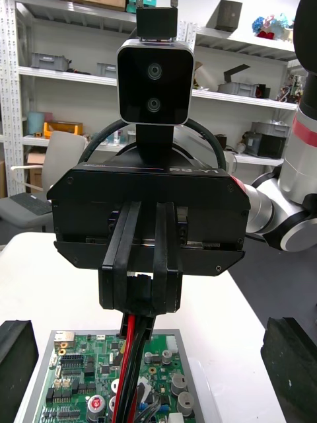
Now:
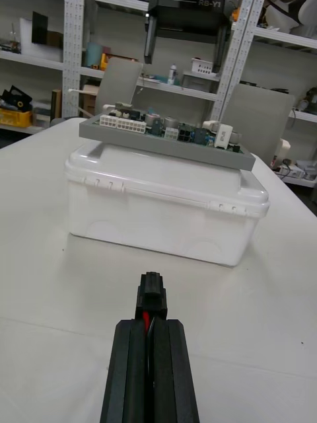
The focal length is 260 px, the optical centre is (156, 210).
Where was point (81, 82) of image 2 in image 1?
[25, 150]
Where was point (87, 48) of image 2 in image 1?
[28, 117]
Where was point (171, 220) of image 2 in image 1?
out of view
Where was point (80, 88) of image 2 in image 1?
[25, 159]
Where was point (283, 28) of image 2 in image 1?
[212, 85]
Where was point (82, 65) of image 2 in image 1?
[24, 134]
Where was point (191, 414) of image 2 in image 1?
on the gripper
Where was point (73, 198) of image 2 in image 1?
out of view
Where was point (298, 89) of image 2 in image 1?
[235, 134]
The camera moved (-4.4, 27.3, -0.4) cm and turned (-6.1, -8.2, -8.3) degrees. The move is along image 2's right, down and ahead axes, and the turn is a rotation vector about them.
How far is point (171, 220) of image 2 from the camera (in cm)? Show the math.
In image 1: out of view, so can't triangulate
Depth ≈ 32.5 cm
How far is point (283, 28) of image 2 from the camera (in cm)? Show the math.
In image 1: (212, 85)
Lens distortion: too large to triangulate
Depth ≈ 230.6 cm
